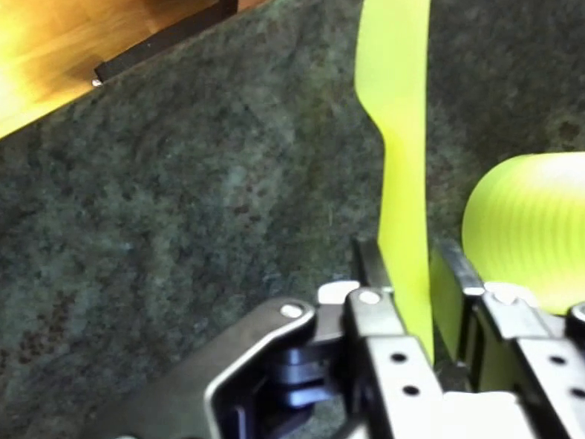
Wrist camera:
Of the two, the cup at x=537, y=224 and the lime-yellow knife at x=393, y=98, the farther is the cup.
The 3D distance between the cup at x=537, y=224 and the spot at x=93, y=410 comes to 20 cm.
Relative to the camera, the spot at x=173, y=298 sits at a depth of 24 cm.
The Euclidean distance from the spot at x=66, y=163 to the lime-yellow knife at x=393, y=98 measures 14 cm.
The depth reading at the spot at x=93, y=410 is 23 cm.
